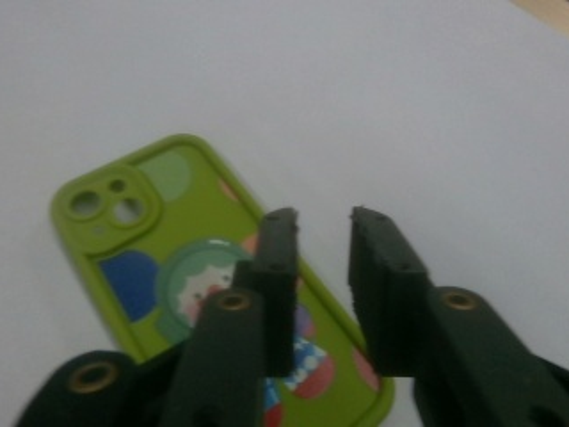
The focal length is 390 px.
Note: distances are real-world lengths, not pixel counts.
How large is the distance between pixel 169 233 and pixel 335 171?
9.1 cm

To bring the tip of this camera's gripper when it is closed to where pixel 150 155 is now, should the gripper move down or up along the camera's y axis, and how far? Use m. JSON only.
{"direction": "up", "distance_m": 0.034}

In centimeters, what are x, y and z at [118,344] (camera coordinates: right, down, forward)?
(-6.5, 5.1, 15.1)

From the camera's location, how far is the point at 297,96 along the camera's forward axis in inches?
9.06

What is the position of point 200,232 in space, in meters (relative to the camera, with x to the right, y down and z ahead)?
(-0.037, 0.008, 0.168)

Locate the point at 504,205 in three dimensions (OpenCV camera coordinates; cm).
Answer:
(11.8, -0.4, 20.6)

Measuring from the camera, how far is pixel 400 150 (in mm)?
218

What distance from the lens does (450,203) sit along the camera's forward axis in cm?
20.3

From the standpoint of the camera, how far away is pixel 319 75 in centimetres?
24.1

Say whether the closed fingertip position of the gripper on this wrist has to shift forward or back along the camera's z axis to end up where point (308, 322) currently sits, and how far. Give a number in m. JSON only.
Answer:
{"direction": "forward", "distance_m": 0.042}

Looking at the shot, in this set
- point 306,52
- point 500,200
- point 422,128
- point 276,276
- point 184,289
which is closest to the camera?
point 276,276

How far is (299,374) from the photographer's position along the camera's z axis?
5.67 inches

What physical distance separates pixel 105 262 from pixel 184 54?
0.468 ft

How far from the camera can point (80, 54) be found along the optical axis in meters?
0.23

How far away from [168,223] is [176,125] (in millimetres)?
67

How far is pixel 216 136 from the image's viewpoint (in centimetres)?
20.9

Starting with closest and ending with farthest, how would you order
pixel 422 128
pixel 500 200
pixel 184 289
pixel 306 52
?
1. pixel 184 289
2. pixel 500 200
3. pixel 422 128
4. pixel 306 52

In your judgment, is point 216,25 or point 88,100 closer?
point 88,100

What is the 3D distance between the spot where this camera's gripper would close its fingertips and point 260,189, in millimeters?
88

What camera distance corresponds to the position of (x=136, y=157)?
0.18 meters

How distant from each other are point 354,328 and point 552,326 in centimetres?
9.8

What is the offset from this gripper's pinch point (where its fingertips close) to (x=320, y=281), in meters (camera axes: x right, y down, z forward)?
(0.006, 0.022, 0.050)

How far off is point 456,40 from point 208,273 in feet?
0.79

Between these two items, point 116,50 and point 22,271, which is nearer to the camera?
point 22,271

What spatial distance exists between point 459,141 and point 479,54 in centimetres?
8.8

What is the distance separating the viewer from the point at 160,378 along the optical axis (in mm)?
62

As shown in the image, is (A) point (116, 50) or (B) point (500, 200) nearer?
(B) point (500, 200)
